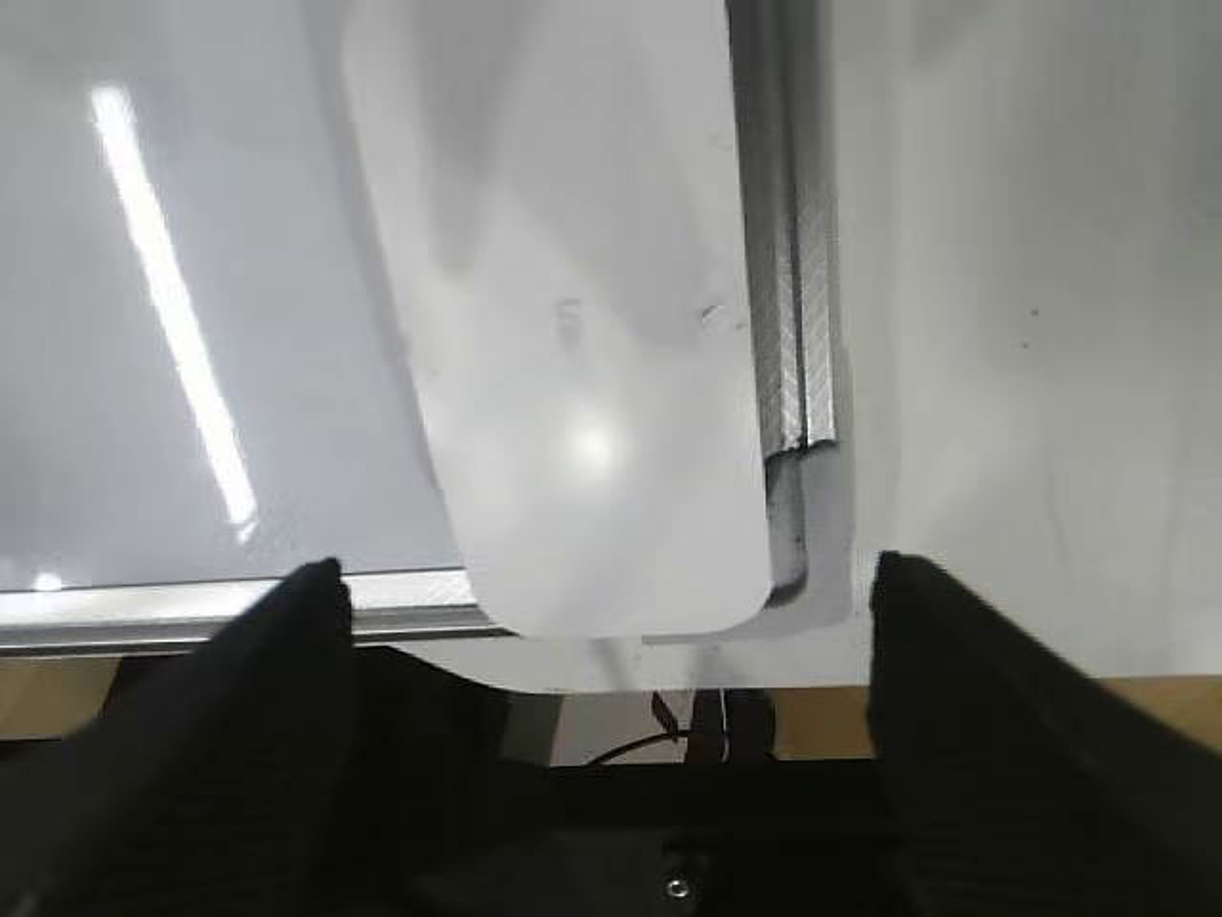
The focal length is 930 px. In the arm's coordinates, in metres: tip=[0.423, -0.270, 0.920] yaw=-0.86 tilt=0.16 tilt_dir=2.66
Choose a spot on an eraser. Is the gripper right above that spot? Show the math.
Eraser: at (575, 325)
Going straight down, the gripper lands at: (646, 416)
Error right in the image: about -0.013 m
Error up in the image: about 0.017 m
Image right, in the arm's axes = (cos(yaw), sin(yaw)) = (cos(-0.86), sin(-0.86)) = (0.652, -0.758)
Image up, in the arm's axes = (-sin(yaw), cos(yaw)) = (0.758, 0.652)
Move = error right * image right + error up * image up = -0.013 * (0.652, -0.758) + 0.017 * (0.758, 0.652) = (0.004, 0.021) m
Target = tip + move = (0.423, -0.270) + (0.004, 0.021) = (0.427, -0.249) m
Distance to move = sqrt(0.004^2 + 0.021^2) = 0.021 m
Lined up (within 0.02 m)? 0.021 >= 0.02, so no
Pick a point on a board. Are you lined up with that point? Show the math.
Board: at (193, 287)
Going straight down, the gripper lands at: (646, 416)
Error right in the image: about -0.101 m
Error up in the image: about 0.009 m
Image right, in the arm's axes = (cos(yaw), sin(yaw)) = (cos(-0.86), sin(-0.86)) = (0.652, -0.758)
Image up, in the arm's axes = (-sin(yaw), cos(yaw)) = (0.758, 0.652)
Move = error right * image right + error up * image up = -0.101 * (0.652, -0.758) + 0.009 * (0.758, 0.652) = (-0.059, 0.082) m
Target = tip + move = (0.423, -0.270) + (-0.059, 0.082) = (0.364, -0.188) m
Distance to move = sqrt((-0.059)^2 + 0.082^2) = 0.101 m
Lined up (within 0.02 m)? 0.101 >= 0.02, so no
